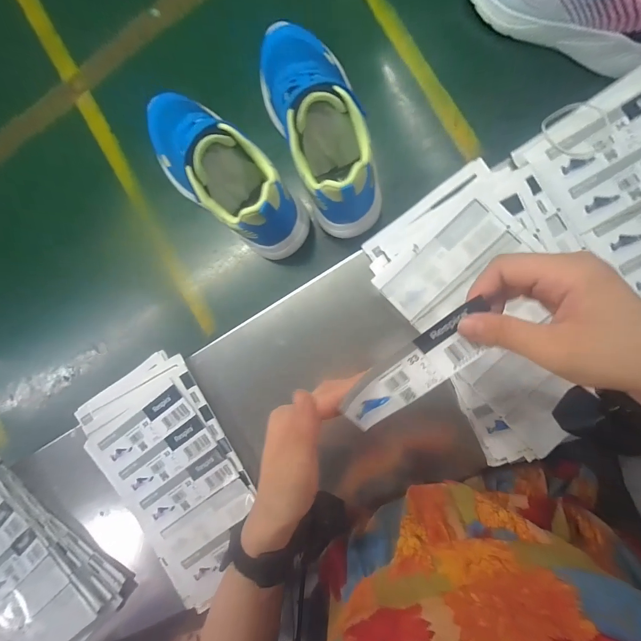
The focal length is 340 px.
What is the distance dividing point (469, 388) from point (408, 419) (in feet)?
0.34

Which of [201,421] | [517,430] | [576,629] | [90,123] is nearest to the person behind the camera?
[576,629]

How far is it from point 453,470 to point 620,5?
1.514 ft

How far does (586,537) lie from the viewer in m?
0.28

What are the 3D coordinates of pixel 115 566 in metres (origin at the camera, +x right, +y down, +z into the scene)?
(-0.258, 0.312, 0.397)

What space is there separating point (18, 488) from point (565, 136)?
0.73m

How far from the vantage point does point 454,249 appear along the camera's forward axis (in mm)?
336

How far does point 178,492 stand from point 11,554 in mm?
245

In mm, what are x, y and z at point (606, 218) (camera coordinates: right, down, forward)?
(270, -93, 327)

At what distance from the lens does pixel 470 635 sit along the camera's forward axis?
0.18 meters

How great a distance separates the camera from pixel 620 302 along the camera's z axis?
0.18 meters

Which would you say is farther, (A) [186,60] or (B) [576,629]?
(A) [186,60]

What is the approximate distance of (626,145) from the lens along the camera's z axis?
329mm

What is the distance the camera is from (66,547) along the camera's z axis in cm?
39.6

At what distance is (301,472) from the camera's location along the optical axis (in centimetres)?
21.1

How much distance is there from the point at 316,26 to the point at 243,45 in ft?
1.09

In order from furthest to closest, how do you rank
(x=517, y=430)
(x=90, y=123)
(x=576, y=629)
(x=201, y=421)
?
(x=90, y=123), (x=201, y=421), (x=517, y=430), (x=576, y=629)

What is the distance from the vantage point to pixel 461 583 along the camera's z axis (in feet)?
0.73

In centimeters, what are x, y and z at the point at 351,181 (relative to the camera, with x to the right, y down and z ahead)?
(2.8, -12.2, 31.6)

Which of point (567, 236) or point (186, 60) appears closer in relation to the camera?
point (567, 236)

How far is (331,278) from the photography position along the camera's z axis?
38.0 cm

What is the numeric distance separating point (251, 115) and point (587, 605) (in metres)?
0.66
